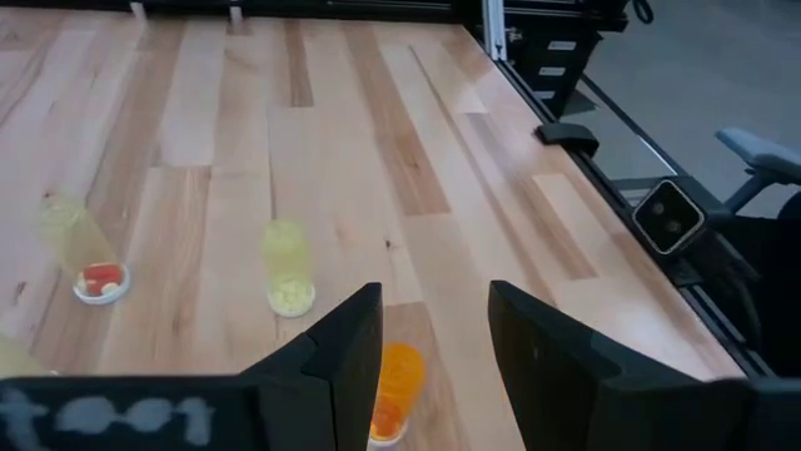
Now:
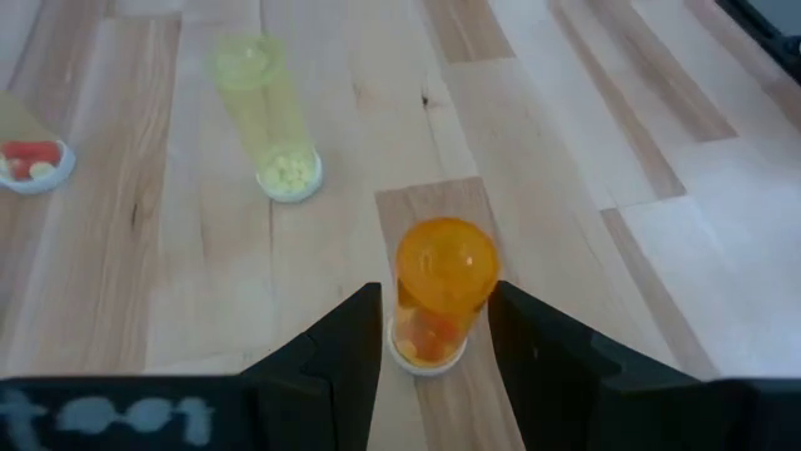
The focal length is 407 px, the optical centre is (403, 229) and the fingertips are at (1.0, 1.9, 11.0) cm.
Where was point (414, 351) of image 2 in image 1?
[376, 430]
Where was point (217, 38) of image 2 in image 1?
[237, 186]
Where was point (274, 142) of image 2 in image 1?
[282, 272]
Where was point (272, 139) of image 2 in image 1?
[281, 270]
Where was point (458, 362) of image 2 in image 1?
[404, 436]
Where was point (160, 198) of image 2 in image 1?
[196, 311]
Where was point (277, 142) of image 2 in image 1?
[284, 272]
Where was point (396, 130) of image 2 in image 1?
[366, 265]
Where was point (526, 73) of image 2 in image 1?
[458, 225]
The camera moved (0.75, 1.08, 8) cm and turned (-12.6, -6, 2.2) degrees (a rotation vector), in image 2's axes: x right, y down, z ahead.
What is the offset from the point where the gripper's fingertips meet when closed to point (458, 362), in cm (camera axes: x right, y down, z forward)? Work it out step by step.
In image 1: (404, 436)
Lens distortion: small
With the camera's turn undone = (404, 436) rotated by (12.6, 6, -2.2) degrees = (451, 333)
Disparity in y = 333 - 362 = -29 px
Pixels from centre = 333 - 229 = 104 px
Depth = (focal length × move down - pixels from centre × move ahead) / disparity = (407 × 1.08 - 104 × 8) / (-29) = (439.56 - 832) / (-29) = -392.44 / (-29) = 13.5 cm
Right of the camera = (x - centre x) × depth / focal length = (458 - 403) × 13.5 / 407 = 1.8 cm
Down from the camera = (y - centre y) × depth / focal length = (362 - 229) × 13.5 / 407 = 4.4 cm
Offset = (right, down, depth) - fingertips = (1.8, 4.4, 13.5) - (1.0, 1.9, 11.0) = (0.8, 2.5, 2.5) cm
Between the fingers? no
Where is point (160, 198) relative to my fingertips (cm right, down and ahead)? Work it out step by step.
In image 1: (196, 311)
Lens distortion: small
With the camera's turn undone = (196, 311) rotated by (12.6, 6, -2.2) degrees = (252, 225)
Disparity in x = 252 - 160 = 92 px
Pixels from centre = 252 - 403 = -151 px
Depth = (focal length × move right - pixels from centre × move ahead) / disparity = (407 × 0.75 - (-151) × 8) / 92 = (305.25 - (-1208)) / 92 = 1513.25 / 92 = 16.4 cm
Right of the camera = (x - centre x) × depth / focal length = (160 - 403) × 16.4 / 407 = -9.8 cm
Down from the camera = (y - centre y) × depth / focal length = (198 - 229) × 16.4 / 407 = -1.2 cm
Offset = (right, down, depth) - fingertips = (-9.8, -1.2, 16.4) - (1.0, 1.9, 11.0) = (-10.8, -3.1, 5.4) cm
Between the fingers? no
